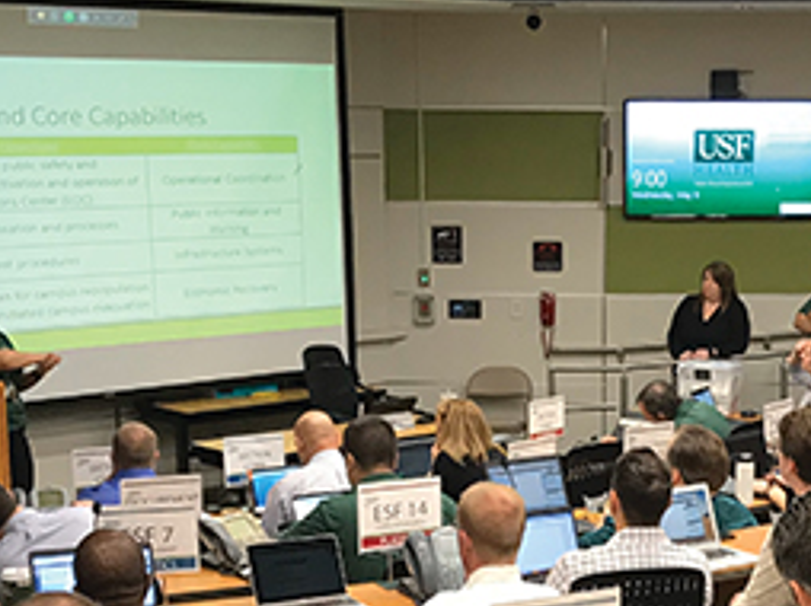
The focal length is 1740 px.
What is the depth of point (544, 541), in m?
6.395
